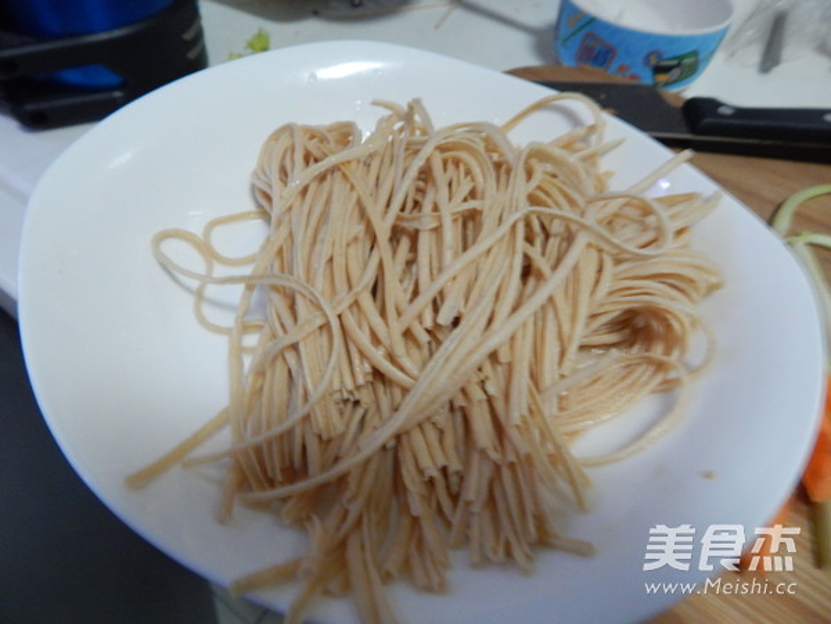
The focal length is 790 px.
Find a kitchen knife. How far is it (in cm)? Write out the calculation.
Pixel: (712, 122)
Edges: (535, 81), (828, 144)
Span in the image = sqrt((828 - 535)^2 + (144 - 81)^2) = 300 px
True span ≈ 22.0 cm
Distance = focal length * true span / span in the image = 790 * 22.0 / 300 = 57.9 cm
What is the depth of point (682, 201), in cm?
48.0
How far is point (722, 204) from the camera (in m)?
0.475
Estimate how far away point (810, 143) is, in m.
0.583
